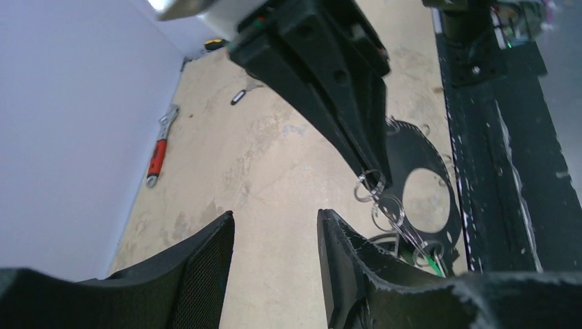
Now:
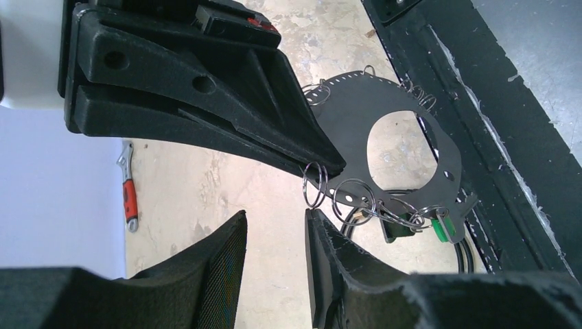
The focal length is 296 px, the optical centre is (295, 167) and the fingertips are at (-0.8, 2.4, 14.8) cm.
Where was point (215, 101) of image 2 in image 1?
[339, 92]
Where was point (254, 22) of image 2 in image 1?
[380, 52]
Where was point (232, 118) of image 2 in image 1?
[341, 109]
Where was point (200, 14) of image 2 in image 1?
[357, 29]
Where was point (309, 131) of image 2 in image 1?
[379, 148]
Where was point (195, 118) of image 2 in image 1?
[316, 95]
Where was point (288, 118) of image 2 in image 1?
[371, 131]
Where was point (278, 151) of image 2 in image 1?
[356, 149]
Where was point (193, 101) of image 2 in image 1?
[326, 84]
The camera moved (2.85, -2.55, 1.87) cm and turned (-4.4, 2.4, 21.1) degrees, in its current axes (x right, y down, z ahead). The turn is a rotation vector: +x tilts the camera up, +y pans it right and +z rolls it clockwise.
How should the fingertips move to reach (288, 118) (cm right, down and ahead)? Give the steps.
Same point in image 1: (371, 131)
Lens distortion: small
With the camera's turn undone = (371, 131) rotated by (4.4, -2.4, -21.1) degrees = (337, 86)
Disparity in x = 337 - 288 = 49 px
Pixels from centre = 337 - 295 = 42 px
Depth = (focal length × move right - pixels from centre × move ahead) / disparity = (296 × 2.85 - 42 × 1.87) / 49 = (843.6 - 78.54) / 49 = 765.06 / 49 = 15.6 cm
Right of the camera = (x - centre x) × depth / focal length = (288 - 295) × 15.6 / 296 = -0.4 cm
Down from the camera = (y - centre y) × depth / focal length = (118 - 167) × 15.6 / 296 = -2.6 cm
From the fingertips = (right, down, depth) - fingertips = (-0.4, -2.6, 15.6) - (-0.8, 2.4, 14.8) = (0.4, -5.0, 0.8) cm
Is that point where the fingertips would close? no
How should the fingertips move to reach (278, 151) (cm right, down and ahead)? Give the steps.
Same point in image 1: (356, 149)
Lens distortion: small
With the camera's turn undone = (356, 149) rotated by (4.4, -2.4, -21.1) degrees = (329, 108)
Disparity in x = 329 - 278 = 51 px
Pixels from centre = 329 - 295 = 34 px
Depth = (focal length × move right - pixels from centre × move ahead) / disparity = (296 × 2.85 - 34 × 1.87) / 51 = (843.6 - 63.58) / 51 = 780.02 / 51 = 15.3 cm
Right of the camera = (x - centre x) × depth / focal length = (278 - 295) × 15.3 / 296 = -0.9 cm
Down from the camera = (y - centre y) × depth / focal length = (151 - 167) × 15.3 / 296 = -0.8 cm
From the fingertips = (right, down, depth) - fingertips = (-0.9, -0.8, 15.3) - (-0.8, 2.4, 14.8) = (-0.1, -3.2, 0.5) cm
Is that point where the fingertips would close? no
